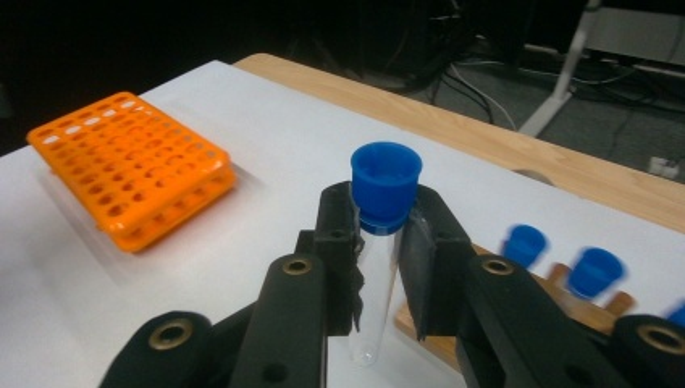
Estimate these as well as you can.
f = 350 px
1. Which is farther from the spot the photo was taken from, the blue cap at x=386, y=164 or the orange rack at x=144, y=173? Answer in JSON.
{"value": "orange rack"}
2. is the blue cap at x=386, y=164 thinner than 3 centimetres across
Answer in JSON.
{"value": true}
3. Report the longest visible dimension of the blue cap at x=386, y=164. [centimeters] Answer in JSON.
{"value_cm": 2.2}
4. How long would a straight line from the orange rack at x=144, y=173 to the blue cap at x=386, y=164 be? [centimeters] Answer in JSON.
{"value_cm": 31.9}
